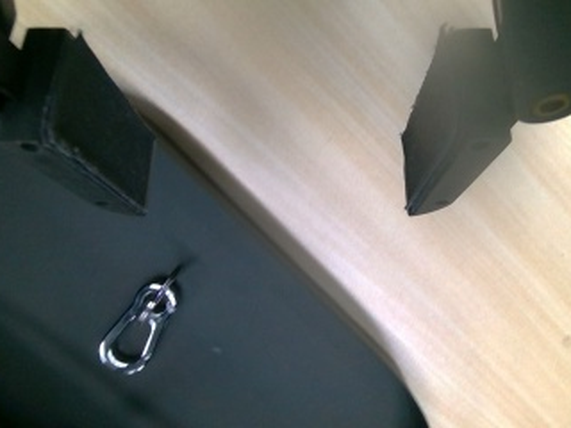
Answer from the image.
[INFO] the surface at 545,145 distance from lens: 6.9 inches
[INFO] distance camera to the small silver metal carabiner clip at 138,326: 7.4 inches
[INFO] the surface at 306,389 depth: 7.7 inches
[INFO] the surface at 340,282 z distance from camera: 7.3 inches
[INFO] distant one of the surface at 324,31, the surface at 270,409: the surface at 270,409
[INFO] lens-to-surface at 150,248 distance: 7.2 inches
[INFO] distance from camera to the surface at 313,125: 6.9 inches
